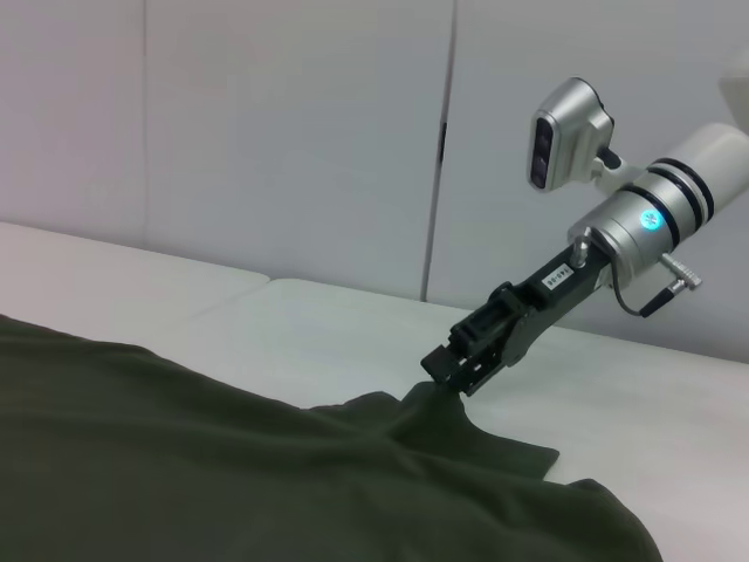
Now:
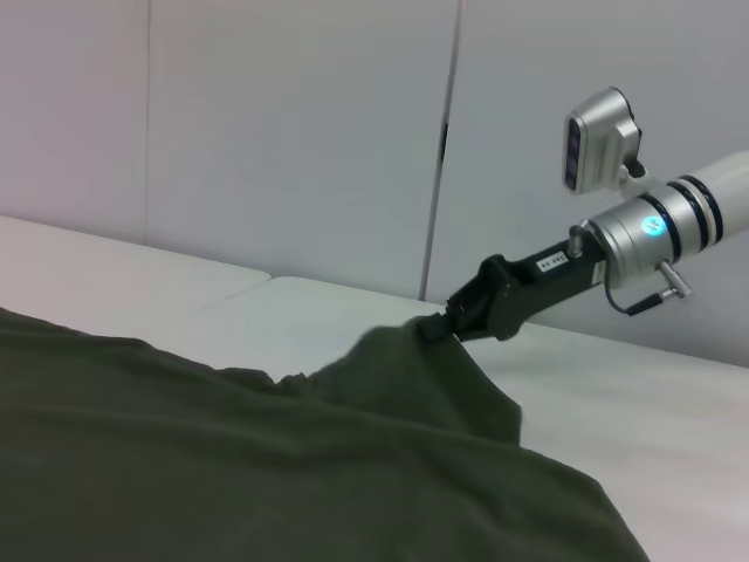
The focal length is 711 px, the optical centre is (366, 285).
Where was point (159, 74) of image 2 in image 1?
[156, 77]
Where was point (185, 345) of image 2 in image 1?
[187, 350]
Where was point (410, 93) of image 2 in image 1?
[408, 93]
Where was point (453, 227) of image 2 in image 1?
[453, 227]
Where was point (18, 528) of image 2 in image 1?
[23, 538]
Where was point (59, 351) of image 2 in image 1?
[60, 358]
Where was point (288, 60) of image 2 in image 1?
[285, 61]
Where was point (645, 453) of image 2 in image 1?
[650, 452]
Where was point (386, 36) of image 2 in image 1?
[383, 37]
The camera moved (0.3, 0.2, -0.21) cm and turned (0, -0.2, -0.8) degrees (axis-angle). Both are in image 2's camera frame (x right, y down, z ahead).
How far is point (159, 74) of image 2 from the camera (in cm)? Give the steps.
Match in image 1: (156, 77)
Lens distortion: small
Corrected for the turn = (156, 77) rotated by (0, 0.2, 0.8) degrees = (162, 74)
Disparity in x = 162 - 159 = 3 px, too small to triangulate
Estimated depth ≈ 89.7 cm
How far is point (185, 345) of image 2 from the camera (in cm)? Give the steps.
Match in image 1: (187, 350)
Lens distortion: small
Corrected for the turn = (187, 350) rotated by (0, 0.2, 0.8) degrees = (189, 347)
Disparity in x = 189 - 185 = 4 px, too small to triangulate
Estimated depth ≈ 62.5 cm
